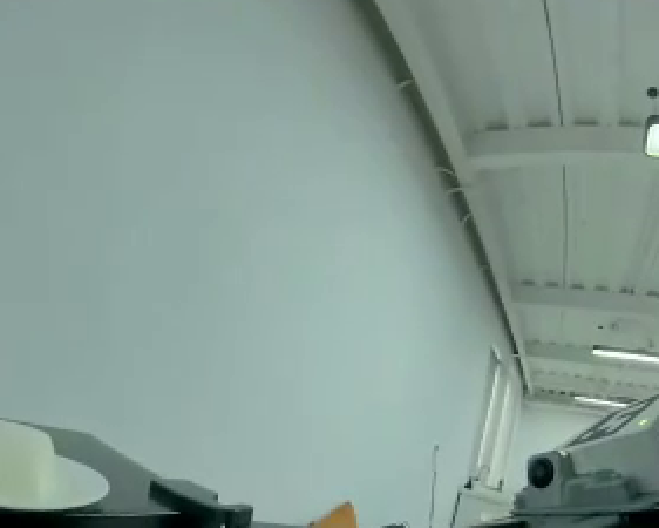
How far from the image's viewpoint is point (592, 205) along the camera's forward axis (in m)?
2.149

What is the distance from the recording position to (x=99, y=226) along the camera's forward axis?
700mm

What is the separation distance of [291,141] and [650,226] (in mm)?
2483

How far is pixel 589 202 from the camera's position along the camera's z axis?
2141 mm

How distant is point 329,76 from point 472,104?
984 mm

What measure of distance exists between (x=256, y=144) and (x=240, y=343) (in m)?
0.574

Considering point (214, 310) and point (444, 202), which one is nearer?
point (214, 310)

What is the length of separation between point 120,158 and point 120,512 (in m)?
0.749

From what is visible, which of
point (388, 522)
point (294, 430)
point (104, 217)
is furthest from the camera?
point (388, 522)

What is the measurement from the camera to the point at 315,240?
1.247 metres

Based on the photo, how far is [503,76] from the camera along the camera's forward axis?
171.8cm

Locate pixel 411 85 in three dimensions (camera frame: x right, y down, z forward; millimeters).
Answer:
(408, -966, 1887)

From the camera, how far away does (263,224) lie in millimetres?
1067

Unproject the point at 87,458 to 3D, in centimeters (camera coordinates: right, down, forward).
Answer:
(-26.4, 18.4, 30.1)

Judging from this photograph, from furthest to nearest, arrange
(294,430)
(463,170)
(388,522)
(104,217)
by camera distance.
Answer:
(463,170), (388,522), (294,430), (104,217)

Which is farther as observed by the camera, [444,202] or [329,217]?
[444,202]

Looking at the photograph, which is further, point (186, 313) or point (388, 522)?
point (388, 522)

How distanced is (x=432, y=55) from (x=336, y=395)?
5.666 ft

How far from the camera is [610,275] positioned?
103.33 inches

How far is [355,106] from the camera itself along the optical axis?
1.504 meters

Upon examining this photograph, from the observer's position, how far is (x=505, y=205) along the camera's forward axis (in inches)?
99.59

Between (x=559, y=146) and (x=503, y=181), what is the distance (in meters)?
0.618

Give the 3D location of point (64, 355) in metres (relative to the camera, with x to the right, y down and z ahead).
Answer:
(-0.520, 0.143, 0.603)
